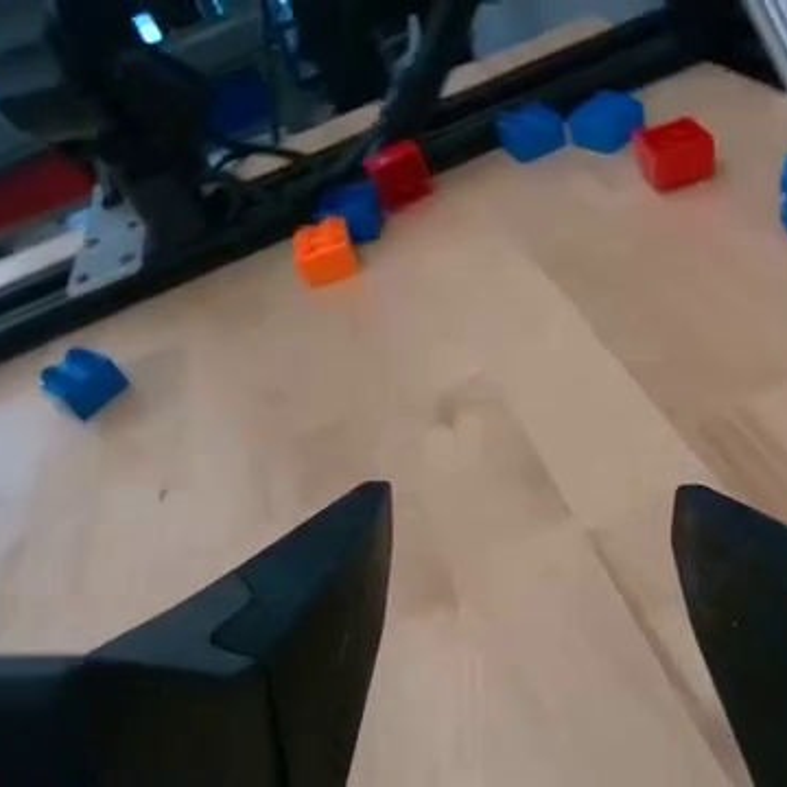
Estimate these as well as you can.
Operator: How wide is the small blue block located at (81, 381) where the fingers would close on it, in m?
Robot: 0.032
